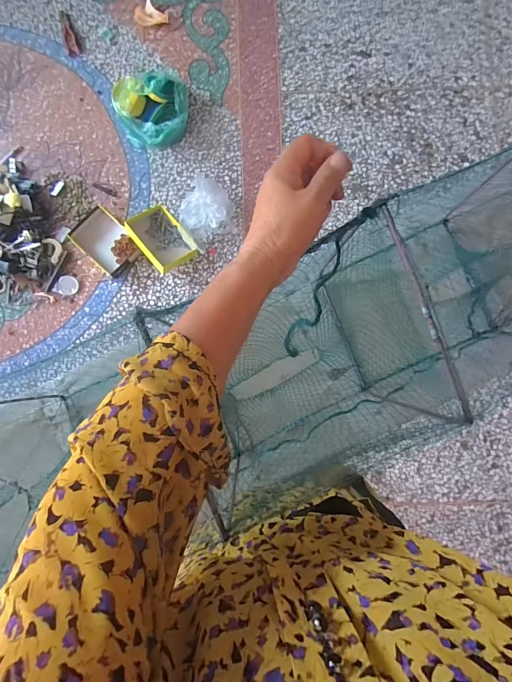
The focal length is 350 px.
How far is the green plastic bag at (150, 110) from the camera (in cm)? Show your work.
Edges: (150, 72), (150, 148)
Real span ≈ 28.1 cm
Span in the image = 148 − 72 = 76 px
Distance from the camera = focal length × real span / span in the image = 350 × 28.1 / 76 = 129.4 cm
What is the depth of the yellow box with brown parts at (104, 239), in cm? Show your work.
Edges: (84, 217), (131, 262)
Real span ≈ 23.8 cm
Span in the image = √((131 − 84)² + (262 − 217)²) = 65 px
Distance from the camera = focal length × real span / span in the image = 350 × 23.8 / 65 = 128.2 cm
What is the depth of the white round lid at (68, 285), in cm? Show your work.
Edges: (54, 286), (79, 286)
Real span ≈ 9.1 cm
Span in the image = 79 − 54 = 25 px
Distance from the camera = focal length × real span / span in the image = 350 × 9.1 / 25 = 127.4 cm
